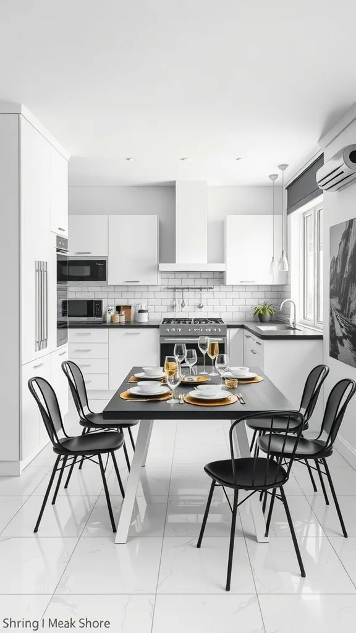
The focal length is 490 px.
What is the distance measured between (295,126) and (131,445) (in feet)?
10.1

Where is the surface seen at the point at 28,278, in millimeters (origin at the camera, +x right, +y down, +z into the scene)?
(-1146, -292, 3799)

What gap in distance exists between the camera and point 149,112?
380 cm

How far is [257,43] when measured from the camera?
2758mm

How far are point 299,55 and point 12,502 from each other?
3260mm

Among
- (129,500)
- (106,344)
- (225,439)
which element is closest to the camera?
(129,500)

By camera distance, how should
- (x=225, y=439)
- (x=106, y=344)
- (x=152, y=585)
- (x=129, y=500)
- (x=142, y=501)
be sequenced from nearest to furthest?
(x=152, y=585) → (x=129, y=500) → (x=142, y=501) → (x=225, y=439) → (x=106, y=344)

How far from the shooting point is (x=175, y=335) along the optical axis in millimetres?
6000

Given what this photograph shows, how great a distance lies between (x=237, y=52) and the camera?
113 inches

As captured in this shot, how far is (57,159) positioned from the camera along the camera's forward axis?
4.60 metres

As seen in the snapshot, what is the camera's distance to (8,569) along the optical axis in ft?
7.86

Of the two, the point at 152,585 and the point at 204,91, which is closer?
the point at 152,585

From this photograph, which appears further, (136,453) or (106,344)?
(106,344)

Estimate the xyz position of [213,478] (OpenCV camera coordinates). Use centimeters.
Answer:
(18, 81, 249)

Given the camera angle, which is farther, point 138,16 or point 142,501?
point 142,501

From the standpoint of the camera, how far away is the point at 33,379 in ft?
9.95

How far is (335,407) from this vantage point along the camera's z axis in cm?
288

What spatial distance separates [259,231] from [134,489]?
4.27 m

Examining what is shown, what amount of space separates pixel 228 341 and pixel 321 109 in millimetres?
3052

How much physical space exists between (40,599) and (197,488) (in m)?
1.46

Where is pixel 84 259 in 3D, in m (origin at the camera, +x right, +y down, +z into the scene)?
(-1.19, -0.72, 6.34)

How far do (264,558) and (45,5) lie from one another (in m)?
2.94

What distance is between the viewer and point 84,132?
427 cm
